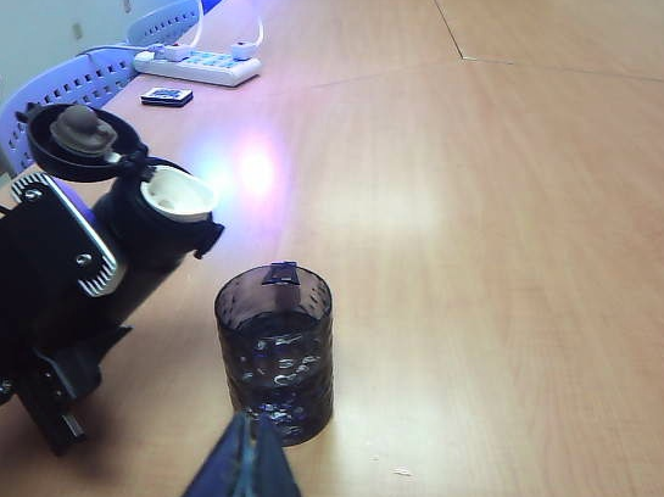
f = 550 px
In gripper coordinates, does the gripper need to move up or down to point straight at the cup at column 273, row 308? down
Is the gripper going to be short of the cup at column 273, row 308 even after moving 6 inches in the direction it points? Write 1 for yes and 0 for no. 1
